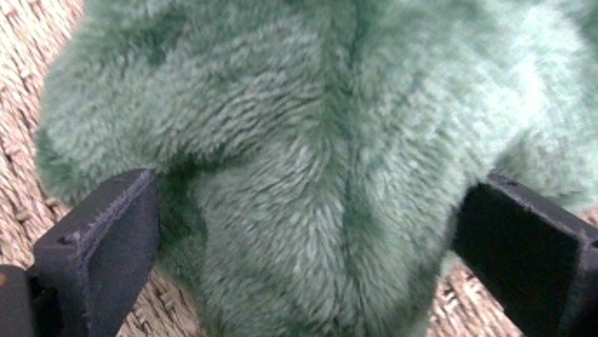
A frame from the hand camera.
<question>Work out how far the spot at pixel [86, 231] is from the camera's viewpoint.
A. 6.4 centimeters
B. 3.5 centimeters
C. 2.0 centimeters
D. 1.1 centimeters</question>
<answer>A.</answer>
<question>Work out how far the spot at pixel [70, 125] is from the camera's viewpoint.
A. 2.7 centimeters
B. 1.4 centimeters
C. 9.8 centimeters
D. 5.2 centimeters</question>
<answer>C.</answer>
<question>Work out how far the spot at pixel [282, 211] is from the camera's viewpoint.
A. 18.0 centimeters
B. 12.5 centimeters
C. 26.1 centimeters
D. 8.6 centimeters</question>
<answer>D.</answer>
